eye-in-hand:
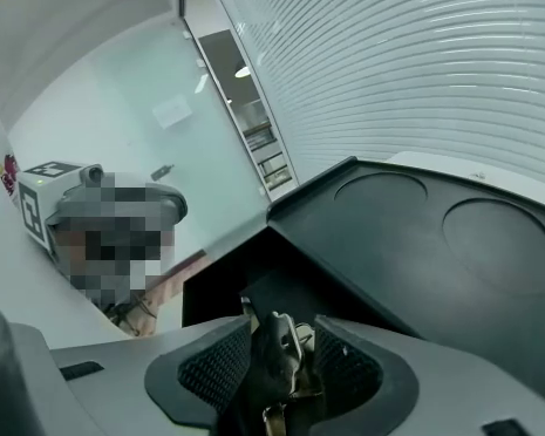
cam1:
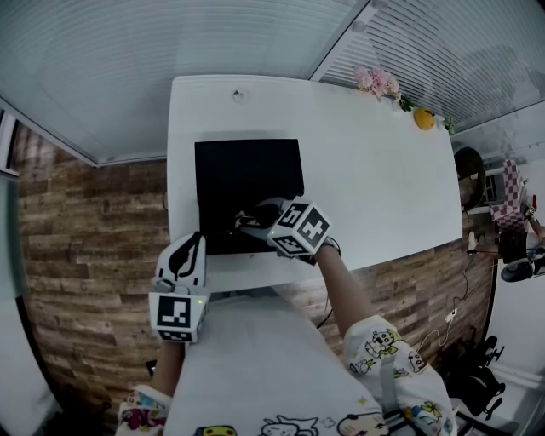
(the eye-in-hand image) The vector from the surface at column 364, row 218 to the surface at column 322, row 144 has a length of 0.606 m.
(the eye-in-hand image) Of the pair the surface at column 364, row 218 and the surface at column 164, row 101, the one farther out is the surface at column 164, row 101.
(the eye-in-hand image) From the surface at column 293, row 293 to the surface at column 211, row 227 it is 1.668 m.
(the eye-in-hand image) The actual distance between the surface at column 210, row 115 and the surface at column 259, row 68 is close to 0.912 m.
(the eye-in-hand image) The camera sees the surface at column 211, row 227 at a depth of 1.718 m.
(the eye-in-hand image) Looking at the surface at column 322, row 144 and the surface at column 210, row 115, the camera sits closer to the surface at column 322, row 144.
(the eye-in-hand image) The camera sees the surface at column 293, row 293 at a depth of 0.174 m.
